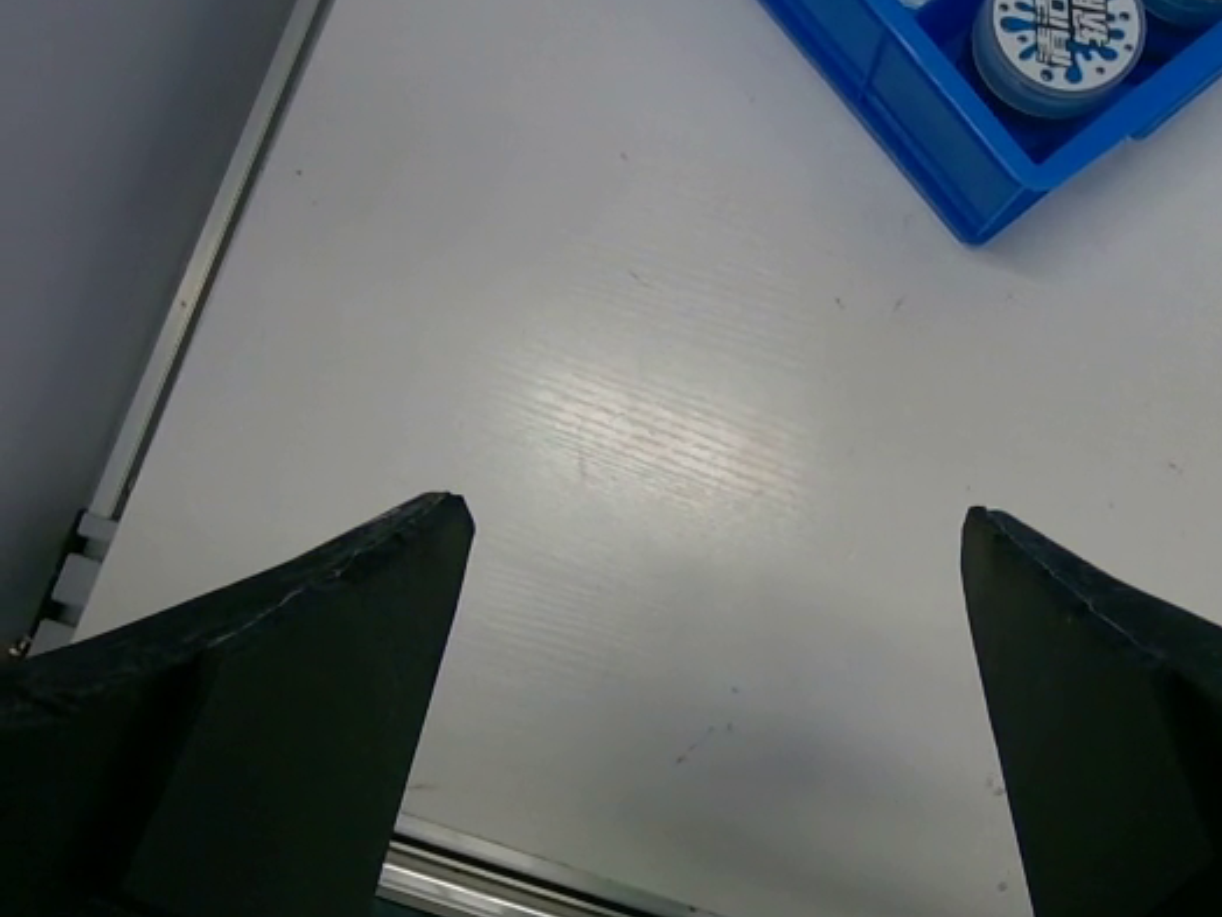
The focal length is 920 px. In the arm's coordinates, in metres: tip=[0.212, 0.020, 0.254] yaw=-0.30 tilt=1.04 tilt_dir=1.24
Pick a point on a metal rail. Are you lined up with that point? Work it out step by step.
Metal rail: at (206, 267)
Spot straight below the gripper: (700, 548)
Error right in the image ≈ -0.220 m
Error up in the image ≈ 0.120 m
Image right, in the arm's axes = (cos(yaw), sin(yaw)) = (cos(-0.30), sin(-0.30)) = (0.955, -0.296)
Image up, in the arm's axes = (-sin(yaw), cos(yaw)) = (0.296, 0.955)
Move = error right · image right + error up · image up = -0.220 · (0.955, -0.296) + 0.120 · (0.296, 0.955) = (-0.175, 0.180) m
Goal = tip + move = (0.212, 0.020) + (-0.175, 0.180) = (0.037, 0.200) m
Length of the move = √((-0.175)² + 0.180²) = 0.251 m
Lined up (within 0.02 m)? 0.251 ≥ 0.02, so no
